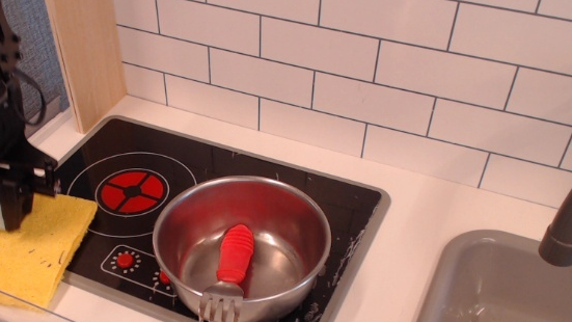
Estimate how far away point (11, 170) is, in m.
0.442
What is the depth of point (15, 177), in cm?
44.2
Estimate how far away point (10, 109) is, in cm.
43.3
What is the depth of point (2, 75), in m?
0.397
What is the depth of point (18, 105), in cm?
44.2
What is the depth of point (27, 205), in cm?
48.1
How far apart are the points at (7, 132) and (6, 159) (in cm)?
1.9
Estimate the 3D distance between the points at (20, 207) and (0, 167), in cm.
3.2
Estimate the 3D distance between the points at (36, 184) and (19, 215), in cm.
3.1
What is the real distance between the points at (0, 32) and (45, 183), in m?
0.105
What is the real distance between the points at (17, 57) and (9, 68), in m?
0.016
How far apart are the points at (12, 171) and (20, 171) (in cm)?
0.5
